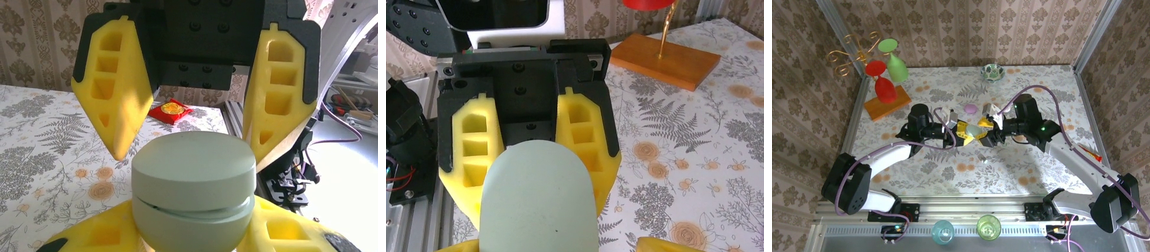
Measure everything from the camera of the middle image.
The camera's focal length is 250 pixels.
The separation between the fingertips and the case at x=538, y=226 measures 0.02 m.
